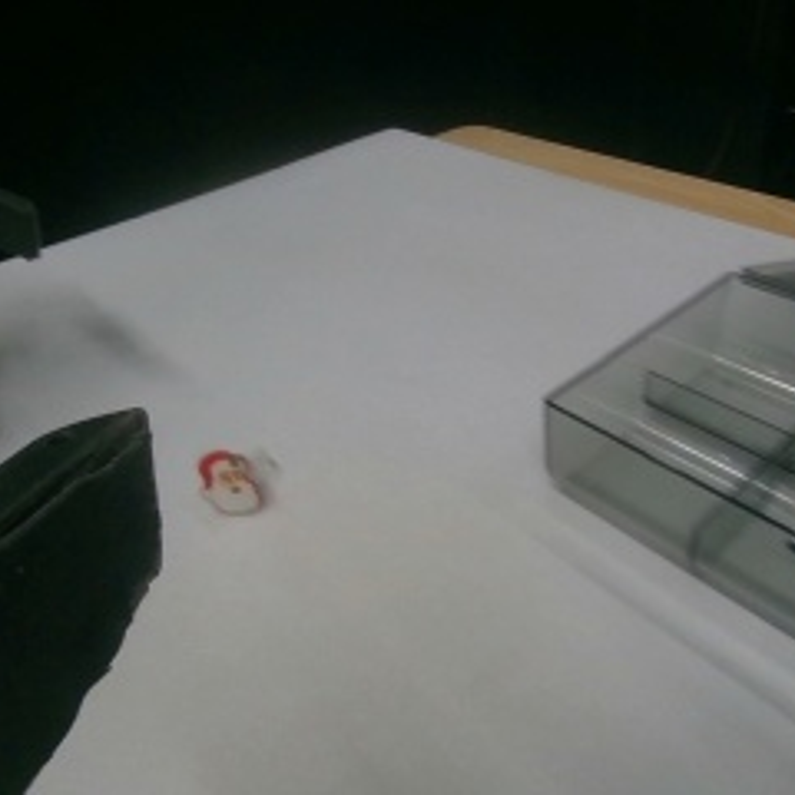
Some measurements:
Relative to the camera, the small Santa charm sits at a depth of 11 inches.
